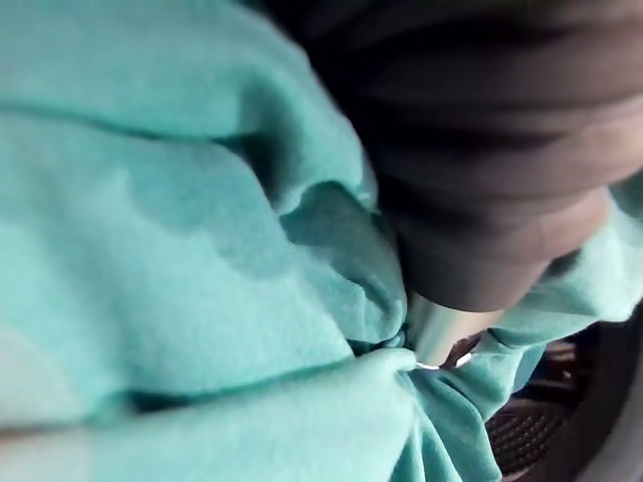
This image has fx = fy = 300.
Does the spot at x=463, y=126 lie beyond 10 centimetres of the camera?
No
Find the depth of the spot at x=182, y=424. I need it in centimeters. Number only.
8
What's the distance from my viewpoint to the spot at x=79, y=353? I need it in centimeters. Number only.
8
